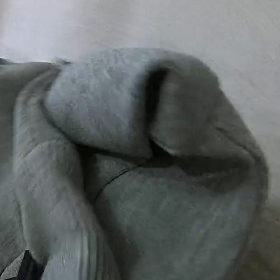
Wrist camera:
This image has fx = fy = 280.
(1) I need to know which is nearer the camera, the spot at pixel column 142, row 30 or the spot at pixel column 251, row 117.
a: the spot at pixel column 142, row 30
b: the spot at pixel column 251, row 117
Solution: b
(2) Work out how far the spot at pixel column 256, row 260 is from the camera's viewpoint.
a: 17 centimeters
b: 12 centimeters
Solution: b
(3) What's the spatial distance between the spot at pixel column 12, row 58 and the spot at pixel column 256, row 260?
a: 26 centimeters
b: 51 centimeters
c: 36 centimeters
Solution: c
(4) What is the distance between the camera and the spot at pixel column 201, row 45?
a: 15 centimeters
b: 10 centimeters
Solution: a
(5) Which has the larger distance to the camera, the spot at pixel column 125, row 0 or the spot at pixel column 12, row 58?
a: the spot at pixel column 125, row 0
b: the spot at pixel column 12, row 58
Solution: b
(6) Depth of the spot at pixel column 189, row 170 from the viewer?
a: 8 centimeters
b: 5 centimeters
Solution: a
